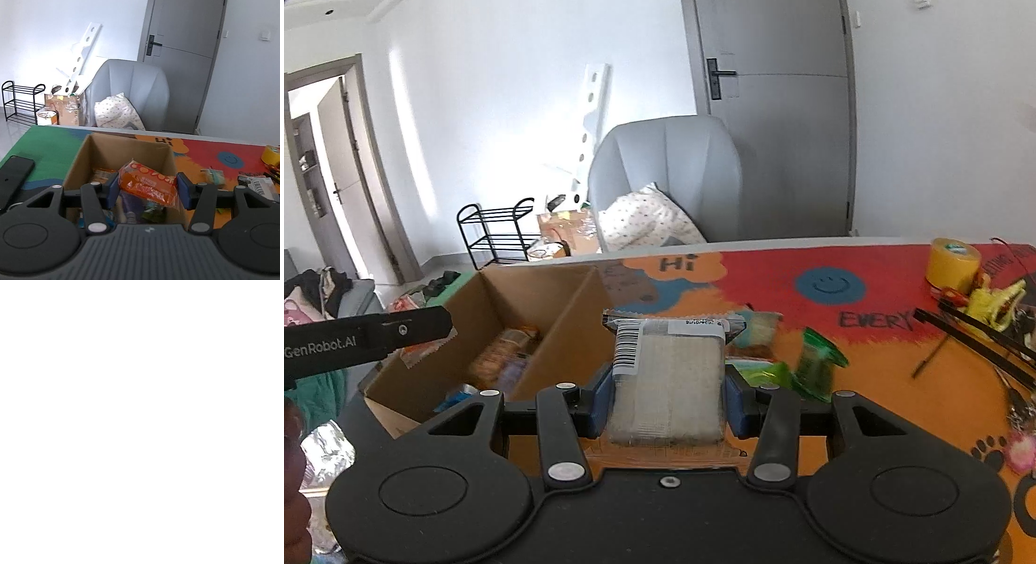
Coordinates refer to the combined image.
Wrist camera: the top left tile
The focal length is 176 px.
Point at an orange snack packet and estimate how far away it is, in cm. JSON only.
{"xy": [149, 183], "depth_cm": 13.4}
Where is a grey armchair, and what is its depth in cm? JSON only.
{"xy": [127, 88], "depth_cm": 105.2}
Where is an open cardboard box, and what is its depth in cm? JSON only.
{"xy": [127, 148], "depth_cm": 32.1}
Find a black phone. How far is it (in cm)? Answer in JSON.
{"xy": [6, 183], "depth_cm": 25.5}
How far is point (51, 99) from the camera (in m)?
1.554
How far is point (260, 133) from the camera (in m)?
1.052
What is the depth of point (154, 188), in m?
0.133
